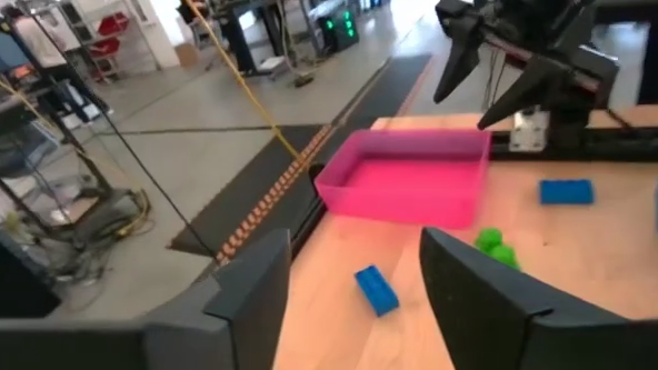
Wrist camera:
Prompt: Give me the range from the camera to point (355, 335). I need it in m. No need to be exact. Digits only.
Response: 0.4

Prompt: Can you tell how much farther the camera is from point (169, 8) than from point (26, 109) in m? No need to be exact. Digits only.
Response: 3.5

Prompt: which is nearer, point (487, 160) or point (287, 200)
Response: point (487, 160)

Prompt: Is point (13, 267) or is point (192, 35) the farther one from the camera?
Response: point (192, 35)

